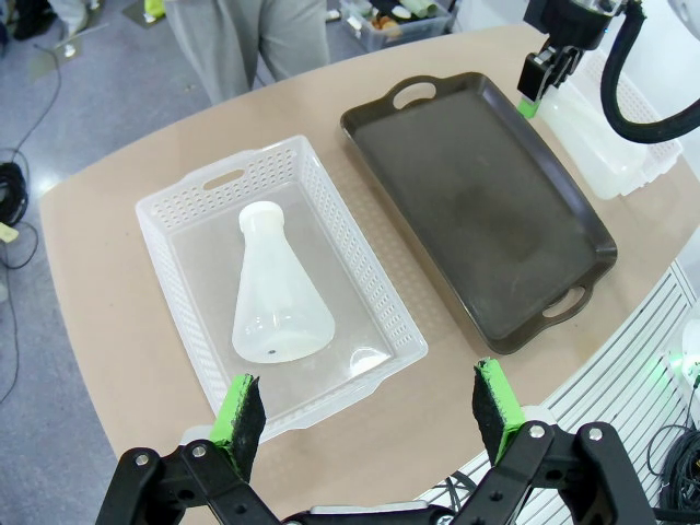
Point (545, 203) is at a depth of 54.7 cm.
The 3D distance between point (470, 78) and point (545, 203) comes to 24.5 cm.
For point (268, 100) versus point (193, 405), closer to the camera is point (193, 405).
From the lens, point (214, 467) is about 8.6 cm away.
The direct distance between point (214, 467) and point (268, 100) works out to 56.3 cm.
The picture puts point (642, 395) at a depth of 60.8 cm.
